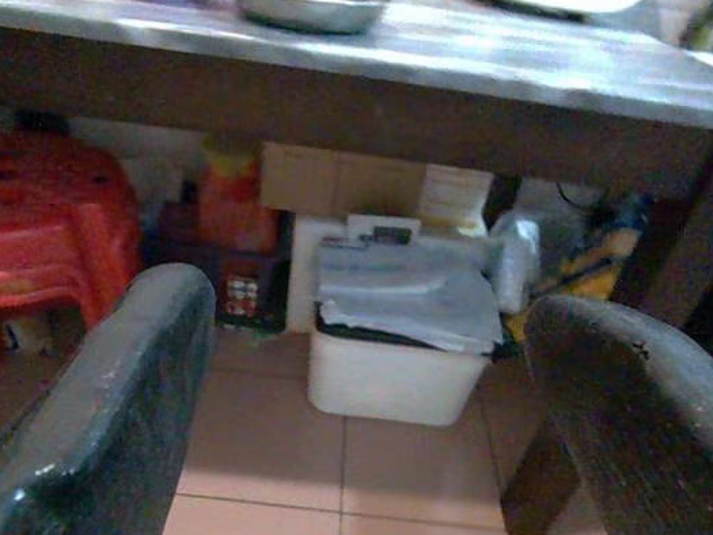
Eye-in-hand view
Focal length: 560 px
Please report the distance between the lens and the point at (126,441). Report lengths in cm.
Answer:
6.2cm.
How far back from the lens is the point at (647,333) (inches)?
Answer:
3.1in.
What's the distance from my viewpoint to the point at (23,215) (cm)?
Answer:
64.3cm.
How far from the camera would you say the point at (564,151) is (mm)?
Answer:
505mm.
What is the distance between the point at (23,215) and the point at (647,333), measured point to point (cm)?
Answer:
71.8cm.
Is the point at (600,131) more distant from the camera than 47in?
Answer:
No.
